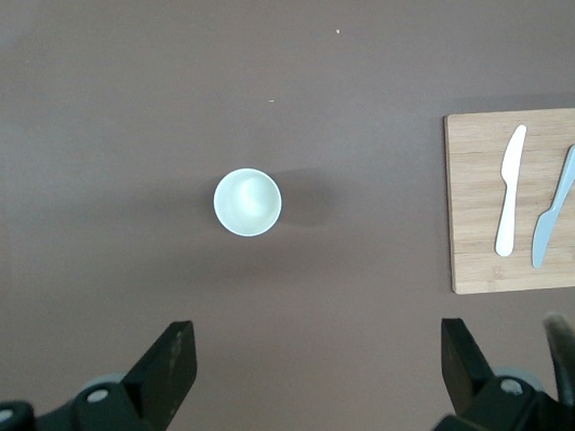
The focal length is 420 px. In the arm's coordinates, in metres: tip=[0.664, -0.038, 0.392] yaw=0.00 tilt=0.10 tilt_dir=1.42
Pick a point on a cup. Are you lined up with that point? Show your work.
Cup: at (248, 201)
Spot straight below the gripper: (329, 214)
Error right in the picture ≈ -0.107 m
Error up in the picture ≈ 0.019 m
Picture right, in the arm's axes = (cos(yaw), sin(yaw)) = (cos(0.00), sin(0.00)) = (1.000, 0.000)
Picture up, in the arm's axes = (-sin(yaw), cos(yaw)) = (0.000, 1.000)
Move = error right × picture right + error up × picture up = -0.107 × (1.000, 0.000) + 0.019 × (0.000, 1.000) = (-0.107, 0.019) m
New position = tip + move = (0.664, -0.038) + (-0.107, 0.019) = (0.557, -0.019) m
Length of the move = √((-0.107)² + 0.019²) = 0.109 m
Lined up (within 0.02 m)? 0.109 ≥ 0.02, so no
